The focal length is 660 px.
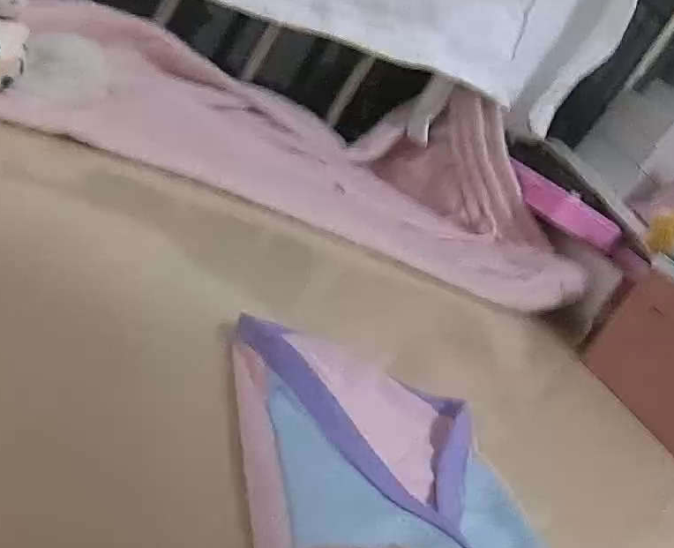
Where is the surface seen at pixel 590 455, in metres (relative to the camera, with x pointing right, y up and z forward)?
(0.167, -0.115, 0.400)

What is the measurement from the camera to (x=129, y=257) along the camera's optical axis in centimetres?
31.0

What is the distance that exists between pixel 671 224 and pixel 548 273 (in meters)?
0.148

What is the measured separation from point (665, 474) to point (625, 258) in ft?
1.057

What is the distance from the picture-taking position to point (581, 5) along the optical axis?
0.796 m

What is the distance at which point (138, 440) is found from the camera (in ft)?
0.628

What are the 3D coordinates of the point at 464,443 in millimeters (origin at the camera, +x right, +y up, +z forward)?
(59, -78, 295)

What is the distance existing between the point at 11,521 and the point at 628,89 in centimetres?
99.6

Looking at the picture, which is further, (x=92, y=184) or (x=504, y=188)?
(x=504, y=188)

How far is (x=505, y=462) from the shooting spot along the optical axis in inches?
12.55

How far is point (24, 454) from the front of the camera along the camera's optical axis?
0.161m

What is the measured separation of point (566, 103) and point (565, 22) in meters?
0.140

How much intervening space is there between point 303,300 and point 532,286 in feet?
1.233

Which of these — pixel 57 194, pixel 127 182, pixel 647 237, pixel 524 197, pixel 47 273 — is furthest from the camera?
pixel 524 197

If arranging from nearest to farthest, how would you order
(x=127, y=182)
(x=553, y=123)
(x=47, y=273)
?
1. (x=47, y=273)
2. (x=127, y=182)
3. (x=553, y=123)

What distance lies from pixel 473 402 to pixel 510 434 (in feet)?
0.093

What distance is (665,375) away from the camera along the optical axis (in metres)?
0.560

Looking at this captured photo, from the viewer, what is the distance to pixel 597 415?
498 millimetres

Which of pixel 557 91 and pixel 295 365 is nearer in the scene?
pixel 295 365

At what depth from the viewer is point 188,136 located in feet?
1.726

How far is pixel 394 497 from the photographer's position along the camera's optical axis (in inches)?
9.06

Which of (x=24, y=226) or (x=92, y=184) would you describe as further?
(x=92, y=184)

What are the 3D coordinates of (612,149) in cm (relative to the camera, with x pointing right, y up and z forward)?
(38.0, 19.2, 87.1)
